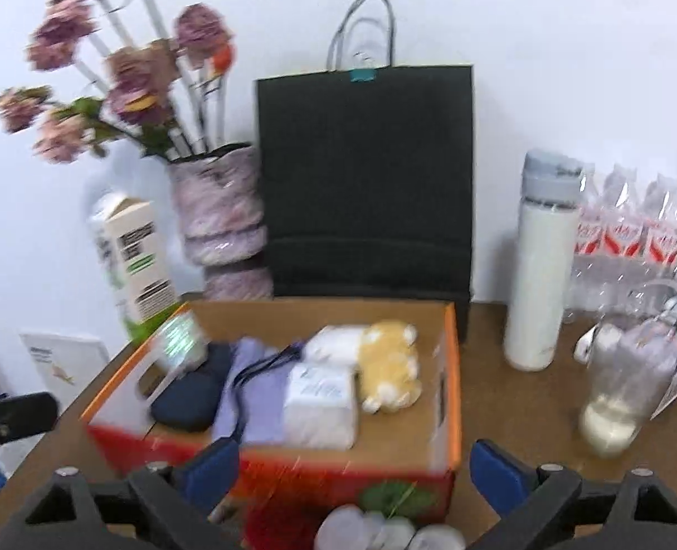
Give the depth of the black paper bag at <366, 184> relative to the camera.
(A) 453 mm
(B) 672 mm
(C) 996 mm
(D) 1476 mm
(A) 453 mm
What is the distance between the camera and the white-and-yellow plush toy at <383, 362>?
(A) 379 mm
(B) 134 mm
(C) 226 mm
(A) 379 mm
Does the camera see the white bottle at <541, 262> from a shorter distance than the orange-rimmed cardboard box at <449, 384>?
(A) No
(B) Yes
(A) No
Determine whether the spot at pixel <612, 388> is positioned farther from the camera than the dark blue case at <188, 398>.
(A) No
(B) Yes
(A) No
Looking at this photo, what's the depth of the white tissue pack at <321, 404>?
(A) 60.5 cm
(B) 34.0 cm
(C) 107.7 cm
(B) 34.0 cm
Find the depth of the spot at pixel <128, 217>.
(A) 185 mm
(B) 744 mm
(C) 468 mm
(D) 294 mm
(C) 468 mm
